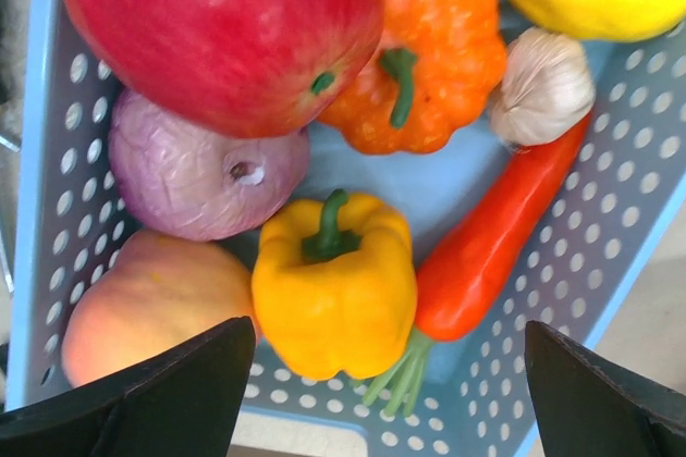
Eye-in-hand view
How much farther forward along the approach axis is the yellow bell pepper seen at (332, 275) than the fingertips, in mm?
34 mm more.

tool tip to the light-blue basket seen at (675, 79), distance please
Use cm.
I estimate 15.0 cm.

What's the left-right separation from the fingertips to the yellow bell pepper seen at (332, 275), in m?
Approximately 0.023 m left.

